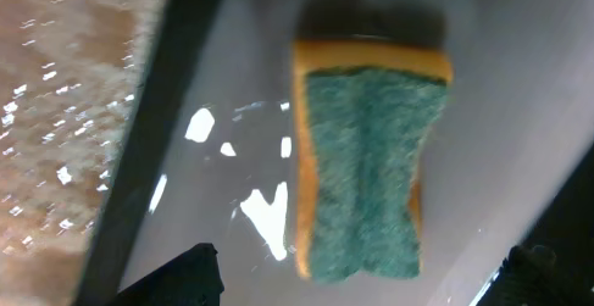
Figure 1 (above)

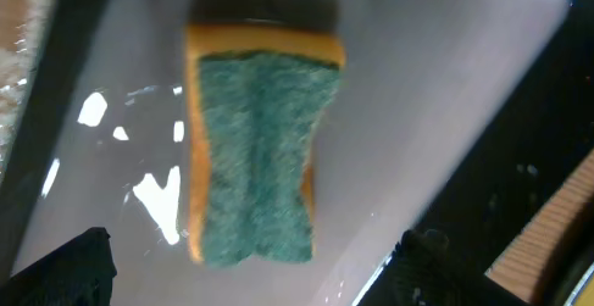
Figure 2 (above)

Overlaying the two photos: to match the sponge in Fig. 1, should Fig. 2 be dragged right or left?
right

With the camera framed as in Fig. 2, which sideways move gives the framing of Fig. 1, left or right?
left

